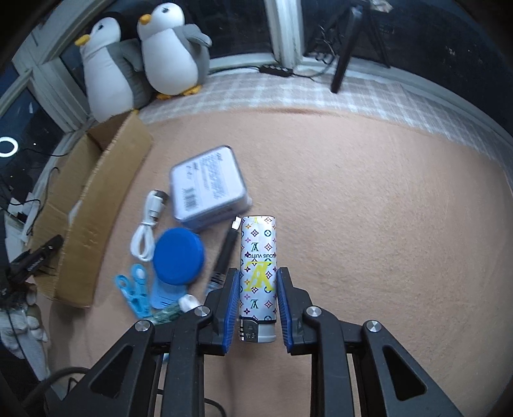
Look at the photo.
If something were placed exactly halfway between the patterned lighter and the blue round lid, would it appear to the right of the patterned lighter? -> no
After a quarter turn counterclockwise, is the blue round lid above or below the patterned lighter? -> below
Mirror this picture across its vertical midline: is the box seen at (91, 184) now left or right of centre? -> right
